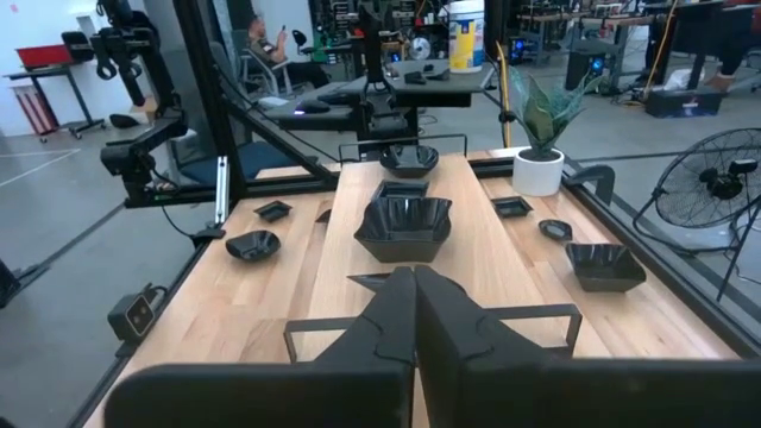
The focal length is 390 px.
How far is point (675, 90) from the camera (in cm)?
357.7
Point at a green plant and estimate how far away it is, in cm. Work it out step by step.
Pixel: (545, 111)
Opposite edges: (545, 160), (553, 88)
Span in pixels = √((553 − 545)² + (160 − 88)²) = 72 px
Actual span ≈ 13.7 cm
Depth = focal length × actual span / span in pixels = 390 × 13.7 / 72 = 74.2 cm
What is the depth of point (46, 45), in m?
4.413
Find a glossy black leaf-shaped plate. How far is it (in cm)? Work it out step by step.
Pixel: (397, 215)
Opposite edges: (358, 230), (450, 230)
Span in pixels = 450 − 358 = 92 px
Actual span ≈ 8.7 cm
Depth = focal length × actual span / span in pixels = 390 × 8.7 / 92 = 36.9 cm
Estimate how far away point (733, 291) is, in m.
1.641
